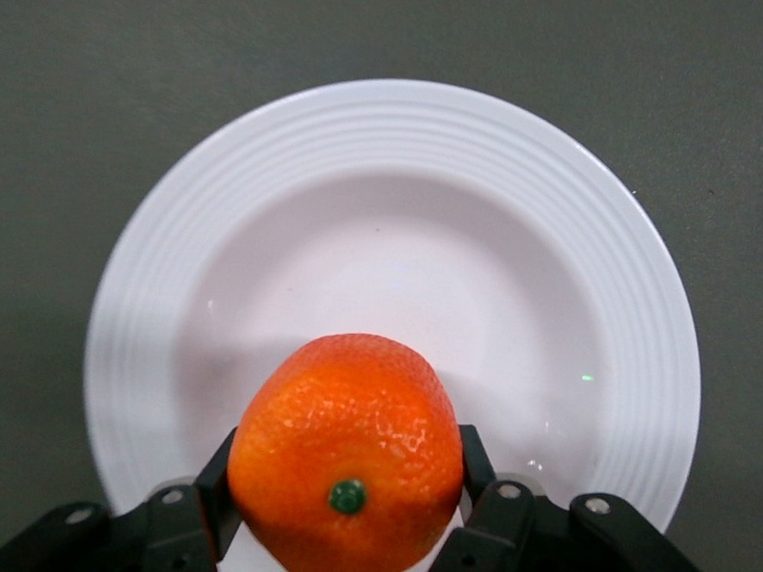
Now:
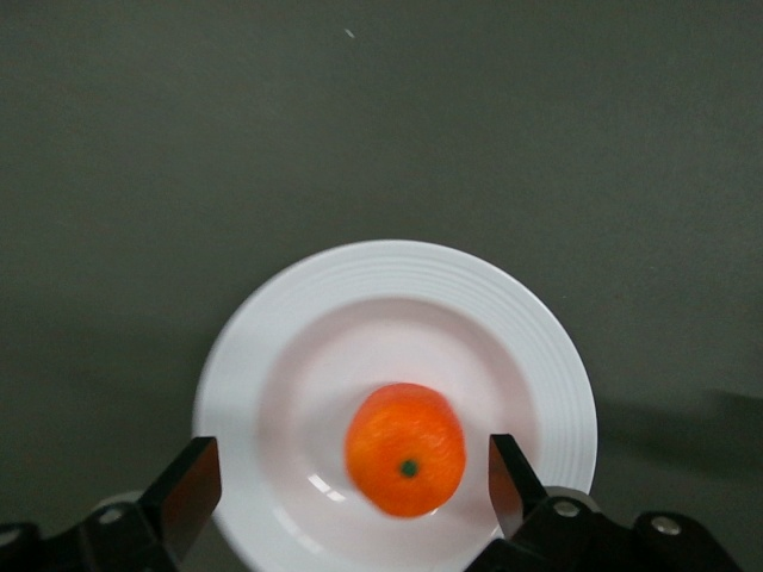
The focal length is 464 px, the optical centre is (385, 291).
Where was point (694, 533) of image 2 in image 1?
on the gripper
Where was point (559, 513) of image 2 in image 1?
on the gripper
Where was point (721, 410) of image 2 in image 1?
out of view
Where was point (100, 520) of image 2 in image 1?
on the gripper
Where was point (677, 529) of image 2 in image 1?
on the gripper
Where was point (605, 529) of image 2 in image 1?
on the gripper
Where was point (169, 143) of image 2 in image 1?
out of view
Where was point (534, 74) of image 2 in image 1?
out of view
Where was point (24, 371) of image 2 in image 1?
out of view
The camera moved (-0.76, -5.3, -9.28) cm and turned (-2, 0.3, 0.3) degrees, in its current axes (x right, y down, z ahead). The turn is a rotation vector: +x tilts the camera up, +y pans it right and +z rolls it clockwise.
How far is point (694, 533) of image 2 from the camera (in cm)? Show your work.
Same point in image 1: it moves with the camera, so can't triangulate
Depth by eye: about 9.4 cm
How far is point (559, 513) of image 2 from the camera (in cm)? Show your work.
Same point in image 1: it moves with the camera, so can't triangulate
Depth by eye: about 10.3 cm
